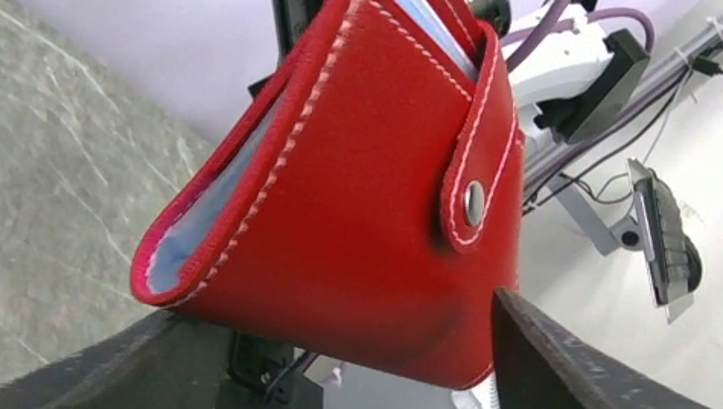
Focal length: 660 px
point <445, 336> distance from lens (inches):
6
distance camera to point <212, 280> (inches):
4
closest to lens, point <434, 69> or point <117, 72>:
point <434, 69>
